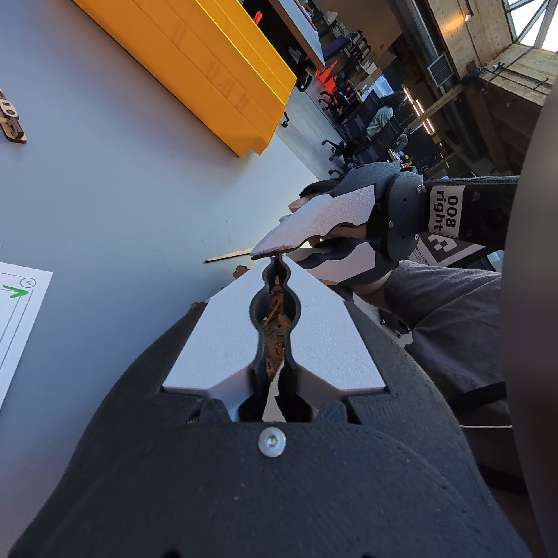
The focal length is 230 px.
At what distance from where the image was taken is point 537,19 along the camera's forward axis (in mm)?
4661

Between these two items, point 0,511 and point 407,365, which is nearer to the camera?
point 407,365

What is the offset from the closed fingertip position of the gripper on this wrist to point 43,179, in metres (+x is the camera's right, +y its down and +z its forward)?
(-0.168, -0.057, 0.015)

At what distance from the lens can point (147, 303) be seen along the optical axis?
0.587 feet

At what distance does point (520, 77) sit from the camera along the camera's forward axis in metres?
4.747

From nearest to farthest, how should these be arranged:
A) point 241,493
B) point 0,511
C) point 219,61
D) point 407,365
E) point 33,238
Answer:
point 241,493 → point 407,365 → point 0,511 → point 33,238 → point 219,61

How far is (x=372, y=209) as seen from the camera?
18.2 centimetres

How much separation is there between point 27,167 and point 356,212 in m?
0.233

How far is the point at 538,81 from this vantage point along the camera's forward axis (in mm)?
4504

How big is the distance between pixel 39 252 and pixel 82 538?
172 mm

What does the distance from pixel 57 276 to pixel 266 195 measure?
0.959ft

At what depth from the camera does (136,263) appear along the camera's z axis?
0.186m

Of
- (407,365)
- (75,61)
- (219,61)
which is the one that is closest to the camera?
(407,365)

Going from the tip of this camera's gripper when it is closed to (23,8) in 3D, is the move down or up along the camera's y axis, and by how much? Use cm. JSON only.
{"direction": "up", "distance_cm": 23.8}

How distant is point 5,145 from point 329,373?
25.2 centimetres

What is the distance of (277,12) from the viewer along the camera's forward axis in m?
1.084

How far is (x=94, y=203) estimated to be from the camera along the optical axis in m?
0.185

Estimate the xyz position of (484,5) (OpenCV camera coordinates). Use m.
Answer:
(4.248, -5.641, 4.836)

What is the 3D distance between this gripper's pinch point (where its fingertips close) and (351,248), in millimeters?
60

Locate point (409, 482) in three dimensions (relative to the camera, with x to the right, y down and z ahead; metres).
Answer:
(0.025, 0.039, 0.044)

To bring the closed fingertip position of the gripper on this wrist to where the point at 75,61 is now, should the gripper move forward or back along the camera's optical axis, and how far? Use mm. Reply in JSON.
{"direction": "forward", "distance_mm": 80}

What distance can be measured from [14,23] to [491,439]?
580 mm

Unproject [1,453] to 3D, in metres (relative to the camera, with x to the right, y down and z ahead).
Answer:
(-0.126, 0.079, 0.106)

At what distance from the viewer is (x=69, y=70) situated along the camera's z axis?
223mm

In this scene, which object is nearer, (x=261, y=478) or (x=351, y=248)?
(x=261, y=478)

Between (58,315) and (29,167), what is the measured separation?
111mm

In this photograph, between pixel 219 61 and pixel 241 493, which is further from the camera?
pixel 219 61
